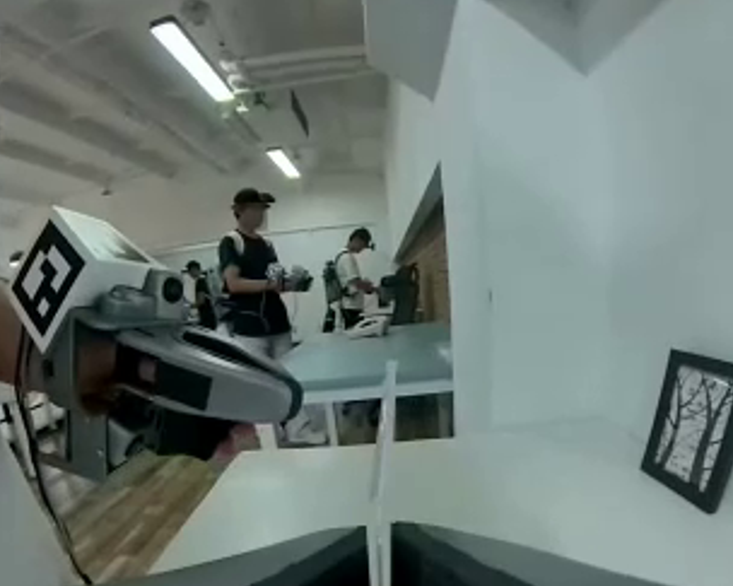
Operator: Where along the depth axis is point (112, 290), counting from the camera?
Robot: Somewhere near 7.9 inches.
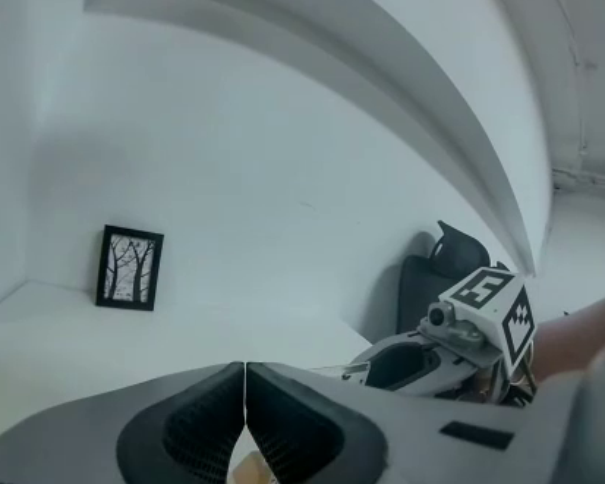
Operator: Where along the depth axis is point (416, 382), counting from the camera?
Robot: Somewhere near 6.3 inches.
